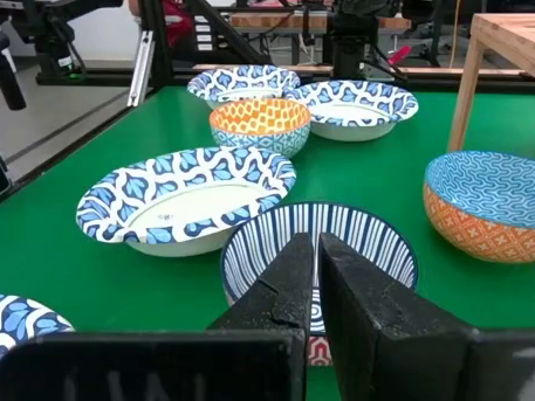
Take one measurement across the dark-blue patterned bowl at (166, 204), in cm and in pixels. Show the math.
Physical size ~ 17.0 cm
Edges: (78, 224), (294, 181)
Size in pixels = sqrt((294 - 78)**2 + (224 - 181)**2) = 220 px
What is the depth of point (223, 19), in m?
0.711
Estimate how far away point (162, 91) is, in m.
0.737
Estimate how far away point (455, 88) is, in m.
0.714
